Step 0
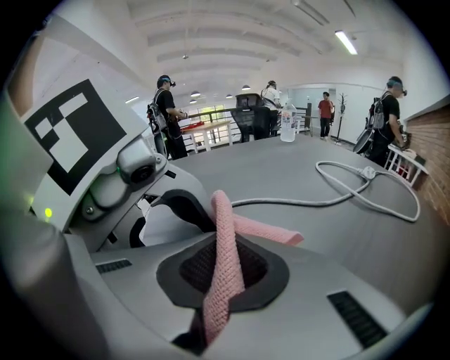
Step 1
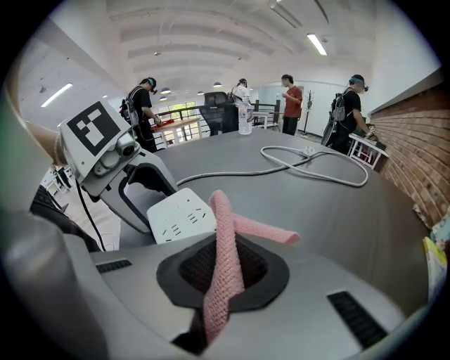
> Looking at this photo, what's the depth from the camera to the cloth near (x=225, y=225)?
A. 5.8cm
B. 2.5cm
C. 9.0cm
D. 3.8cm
C
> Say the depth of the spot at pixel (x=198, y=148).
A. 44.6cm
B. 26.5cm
A
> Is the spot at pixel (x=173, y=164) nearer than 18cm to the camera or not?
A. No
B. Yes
A
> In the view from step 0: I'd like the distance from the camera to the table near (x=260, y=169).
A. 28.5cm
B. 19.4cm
A
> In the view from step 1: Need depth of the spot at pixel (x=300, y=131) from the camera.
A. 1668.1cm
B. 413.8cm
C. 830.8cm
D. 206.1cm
B
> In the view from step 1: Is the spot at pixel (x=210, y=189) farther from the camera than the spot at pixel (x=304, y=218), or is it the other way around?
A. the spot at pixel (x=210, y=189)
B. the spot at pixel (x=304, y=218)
A
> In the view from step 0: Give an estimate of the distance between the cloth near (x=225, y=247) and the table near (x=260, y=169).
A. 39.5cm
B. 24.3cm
B
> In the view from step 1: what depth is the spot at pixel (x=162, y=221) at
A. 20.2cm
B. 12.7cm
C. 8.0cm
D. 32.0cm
B
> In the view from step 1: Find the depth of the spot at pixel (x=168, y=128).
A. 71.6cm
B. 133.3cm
B
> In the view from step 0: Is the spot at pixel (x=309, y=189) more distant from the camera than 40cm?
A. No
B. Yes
A
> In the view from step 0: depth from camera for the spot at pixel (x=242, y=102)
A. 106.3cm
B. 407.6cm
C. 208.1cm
A
